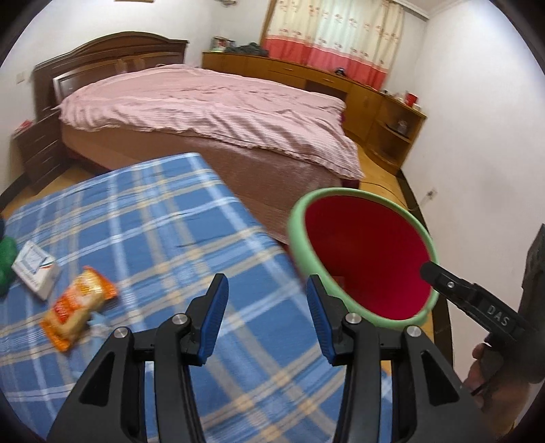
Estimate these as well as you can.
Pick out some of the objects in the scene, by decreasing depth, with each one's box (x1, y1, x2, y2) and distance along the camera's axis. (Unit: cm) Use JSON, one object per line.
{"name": "wooden cabinet", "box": [202, 52, 426, 174], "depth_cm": 188.5}
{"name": "red cup", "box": [405, 92, 418, 107], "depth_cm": 173.0}
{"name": "bed", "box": [35, 33, 363, 243], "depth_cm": 80.7}
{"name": "green and red bucket", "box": [288, 188, 438, 329], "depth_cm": 38.1}
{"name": "bed", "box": [0, 154, 344, 443], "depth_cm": 22.6}
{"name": "green object", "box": [287, 188, 438, 330], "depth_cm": 20.6}
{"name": "light blue plastic object", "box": [197, 276, 229, 364], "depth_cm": 8.0}
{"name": "light blue plastic object", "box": [306, 278, 335, 364], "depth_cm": 7.9}

